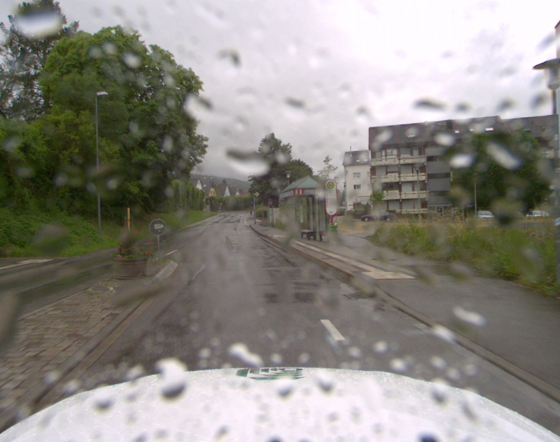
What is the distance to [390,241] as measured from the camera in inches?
677

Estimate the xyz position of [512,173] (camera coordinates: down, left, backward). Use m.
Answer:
(-6.13, -29.89, -53.70)

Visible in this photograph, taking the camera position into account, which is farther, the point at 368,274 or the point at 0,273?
the point at 0,273

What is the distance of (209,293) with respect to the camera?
26.1ft

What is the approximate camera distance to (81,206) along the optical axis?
24562 mm

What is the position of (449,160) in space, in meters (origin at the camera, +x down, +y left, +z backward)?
(-9.22, -25.70, -63.02)

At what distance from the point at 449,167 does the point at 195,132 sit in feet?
140

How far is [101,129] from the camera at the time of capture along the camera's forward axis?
2447cm

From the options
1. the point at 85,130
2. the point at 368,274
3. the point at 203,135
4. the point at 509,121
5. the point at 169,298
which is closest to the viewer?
the point at 169,298

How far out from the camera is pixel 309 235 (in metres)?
21.0

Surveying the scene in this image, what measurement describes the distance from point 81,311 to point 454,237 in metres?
9.95

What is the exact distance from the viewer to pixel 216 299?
7332 millimetres

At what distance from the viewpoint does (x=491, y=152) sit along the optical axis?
54.2 metres

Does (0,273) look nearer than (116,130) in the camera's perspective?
Yes

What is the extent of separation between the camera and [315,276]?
997 cm

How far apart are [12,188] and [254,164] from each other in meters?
52.2

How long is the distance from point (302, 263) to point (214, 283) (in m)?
3.93

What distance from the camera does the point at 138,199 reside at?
103 ft

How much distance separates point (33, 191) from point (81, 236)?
468 centimetres

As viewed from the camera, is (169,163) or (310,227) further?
(169,163)

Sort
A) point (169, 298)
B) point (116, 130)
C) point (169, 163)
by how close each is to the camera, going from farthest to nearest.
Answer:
point (169, 163) → point (116, 130) → point (169, 298)

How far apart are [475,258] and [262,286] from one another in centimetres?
575

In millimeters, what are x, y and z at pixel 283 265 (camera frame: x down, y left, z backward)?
(1274, -79, -11817)
